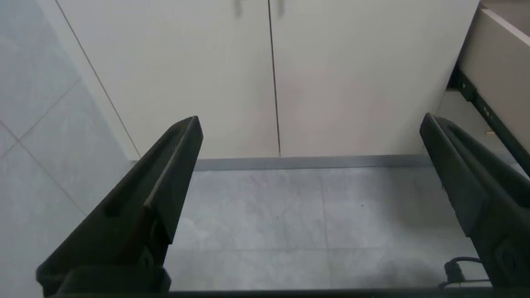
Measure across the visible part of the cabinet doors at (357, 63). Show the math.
True span ≈ 41.7 cm
Edges: (274, 63), (454, 63)
Span in the image = 454 - 274 = 180 px
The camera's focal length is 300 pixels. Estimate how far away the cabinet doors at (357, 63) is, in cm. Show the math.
Depth = focal length · true span / span in the image = 300 · 41.7 / 180 = 69.5 cm
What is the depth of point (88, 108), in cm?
70.9
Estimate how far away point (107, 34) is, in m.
0.618
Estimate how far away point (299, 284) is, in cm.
73.6
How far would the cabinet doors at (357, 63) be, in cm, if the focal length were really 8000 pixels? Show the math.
Depth = focal length · true span / span in the image = 8000 · 41.7 / 180 = 1853.3 cm
